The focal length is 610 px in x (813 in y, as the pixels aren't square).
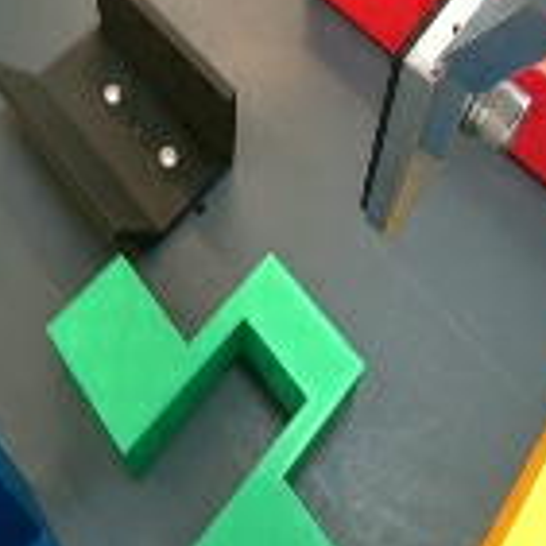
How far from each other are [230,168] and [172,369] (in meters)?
0.113

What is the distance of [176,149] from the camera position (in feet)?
1.141

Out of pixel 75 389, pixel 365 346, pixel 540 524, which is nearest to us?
pixel 540 524

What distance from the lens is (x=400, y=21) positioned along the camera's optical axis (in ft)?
1.230

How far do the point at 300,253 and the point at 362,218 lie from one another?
0.040 meters

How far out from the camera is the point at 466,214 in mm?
355

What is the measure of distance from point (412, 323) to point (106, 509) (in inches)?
6.62

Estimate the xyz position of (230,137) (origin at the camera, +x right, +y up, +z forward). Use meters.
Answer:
(-0.024, 0.057, 0.334)

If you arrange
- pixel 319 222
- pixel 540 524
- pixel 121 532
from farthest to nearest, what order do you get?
pixel 319 222, pixel 121 532, pixel 540 524

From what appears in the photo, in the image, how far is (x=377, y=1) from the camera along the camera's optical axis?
0.379 m

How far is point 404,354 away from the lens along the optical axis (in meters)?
0.322

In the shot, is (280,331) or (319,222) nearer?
(280,331)

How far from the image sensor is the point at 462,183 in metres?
0.363

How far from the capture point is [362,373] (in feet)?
0.945

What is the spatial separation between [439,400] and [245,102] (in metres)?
0.172

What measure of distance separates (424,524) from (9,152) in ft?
0.890

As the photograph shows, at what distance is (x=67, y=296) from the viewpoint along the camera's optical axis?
31.8 cm

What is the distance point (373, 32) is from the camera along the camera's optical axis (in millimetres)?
396

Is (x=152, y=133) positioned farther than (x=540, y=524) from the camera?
Yes

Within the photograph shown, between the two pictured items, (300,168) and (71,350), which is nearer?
(71,350)

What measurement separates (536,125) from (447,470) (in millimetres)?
154

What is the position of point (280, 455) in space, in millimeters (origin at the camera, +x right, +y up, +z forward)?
(3, -58, 267)

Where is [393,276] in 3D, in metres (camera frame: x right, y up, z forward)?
(0.065, -0.001, 0.337)
